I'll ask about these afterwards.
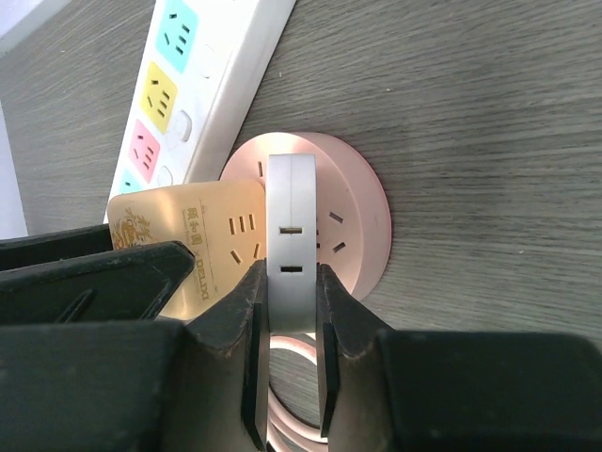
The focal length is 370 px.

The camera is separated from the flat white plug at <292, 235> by 12.1 cm.
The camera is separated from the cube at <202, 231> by 15.2 cm.
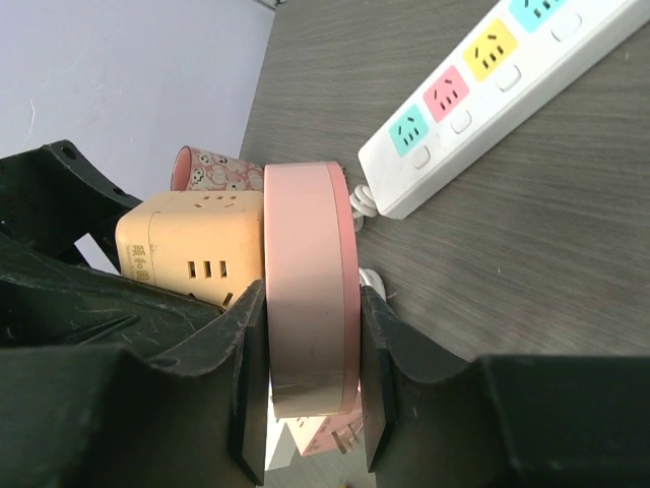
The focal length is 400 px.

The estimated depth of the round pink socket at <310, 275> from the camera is 11.7 cm.
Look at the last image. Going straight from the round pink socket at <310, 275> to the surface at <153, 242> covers 7.5 cm.
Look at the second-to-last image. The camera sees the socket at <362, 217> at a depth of 15.8 cm.
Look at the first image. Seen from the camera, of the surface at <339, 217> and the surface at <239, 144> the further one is the surface at <239, 144>.
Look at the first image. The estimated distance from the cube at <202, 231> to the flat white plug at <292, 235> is 4.9 cm.
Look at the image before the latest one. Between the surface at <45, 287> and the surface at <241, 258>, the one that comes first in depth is the surface at <45, 287>.
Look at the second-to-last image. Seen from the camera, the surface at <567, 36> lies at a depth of 12.6 cm.
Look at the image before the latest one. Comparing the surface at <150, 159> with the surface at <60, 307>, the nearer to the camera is the surface at <60, 307>.
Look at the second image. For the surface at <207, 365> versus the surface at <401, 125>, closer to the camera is the surface at <207, 365>.
